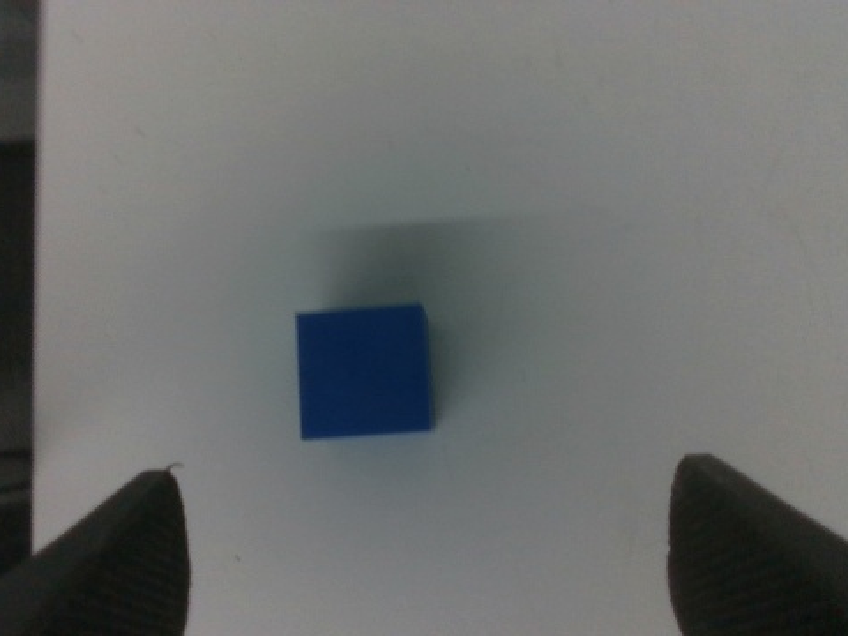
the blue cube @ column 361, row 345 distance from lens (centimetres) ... 29.5
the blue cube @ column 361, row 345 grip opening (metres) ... 0.048
